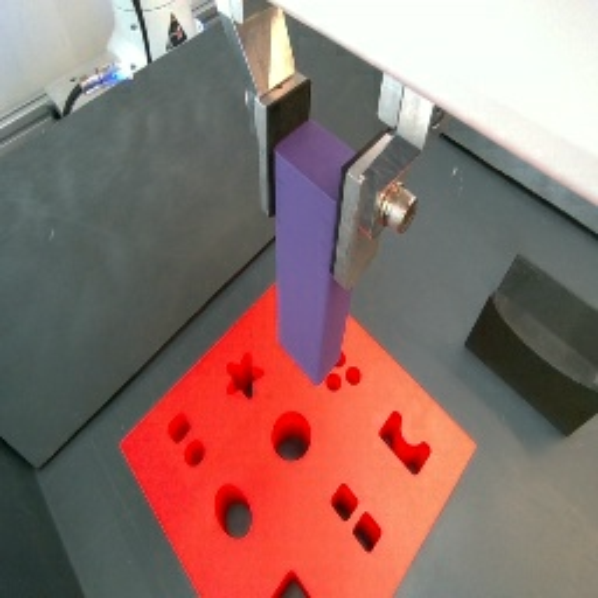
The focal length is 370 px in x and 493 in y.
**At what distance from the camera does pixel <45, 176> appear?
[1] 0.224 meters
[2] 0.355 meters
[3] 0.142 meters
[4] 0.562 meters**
[2] 0.355 meters

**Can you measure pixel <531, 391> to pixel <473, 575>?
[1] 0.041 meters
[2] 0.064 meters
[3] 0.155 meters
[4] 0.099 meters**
[3] 0.155 meters

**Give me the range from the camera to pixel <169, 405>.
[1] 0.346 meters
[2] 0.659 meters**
[1] 0.346 meters

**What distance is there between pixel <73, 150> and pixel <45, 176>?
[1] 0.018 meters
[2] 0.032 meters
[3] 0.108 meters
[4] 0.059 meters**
[2] 0.032 meters

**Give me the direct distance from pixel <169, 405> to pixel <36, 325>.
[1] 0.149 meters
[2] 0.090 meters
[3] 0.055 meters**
[1] 0.149 meters

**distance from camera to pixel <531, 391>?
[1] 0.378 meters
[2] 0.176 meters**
[1] 0.378 meters

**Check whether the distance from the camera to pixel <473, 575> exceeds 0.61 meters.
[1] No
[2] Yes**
[1] No

